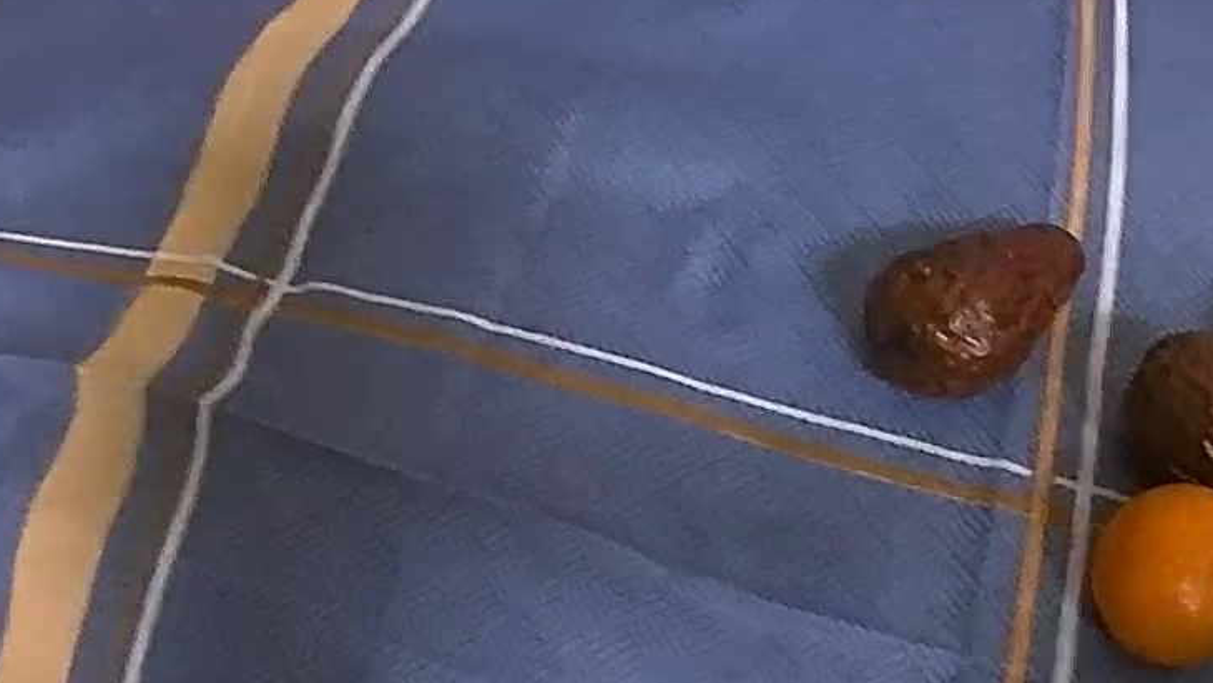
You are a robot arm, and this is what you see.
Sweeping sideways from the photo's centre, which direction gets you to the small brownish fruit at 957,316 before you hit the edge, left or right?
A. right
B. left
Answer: A.
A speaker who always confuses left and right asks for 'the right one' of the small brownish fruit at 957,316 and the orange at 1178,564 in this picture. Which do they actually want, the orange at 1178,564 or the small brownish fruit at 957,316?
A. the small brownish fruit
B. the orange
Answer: A.
